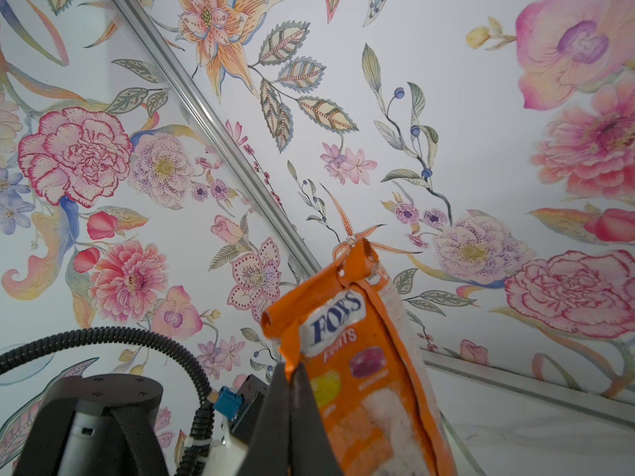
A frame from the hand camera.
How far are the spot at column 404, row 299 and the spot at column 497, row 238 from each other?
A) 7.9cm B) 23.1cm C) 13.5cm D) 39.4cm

B) 23.1cm

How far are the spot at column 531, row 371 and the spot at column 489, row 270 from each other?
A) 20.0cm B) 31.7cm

A) 20.0cm

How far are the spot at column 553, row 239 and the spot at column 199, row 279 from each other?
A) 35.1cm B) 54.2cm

B) 54.2cm

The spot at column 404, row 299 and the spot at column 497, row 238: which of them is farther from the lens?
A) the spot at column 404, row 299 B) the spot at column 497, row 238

A) the spot at column 404, row 299

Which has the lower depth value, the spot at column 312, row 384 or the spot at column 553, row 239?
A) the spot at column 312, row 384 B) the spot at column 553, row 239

A) the spot at column 312, row 384

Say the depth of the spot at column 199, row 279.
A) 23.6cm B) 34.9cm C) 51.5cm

C) 51.5cm

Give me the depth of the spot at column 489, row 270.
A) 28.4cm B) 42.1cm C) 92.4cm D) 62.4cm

B) 42.1cm

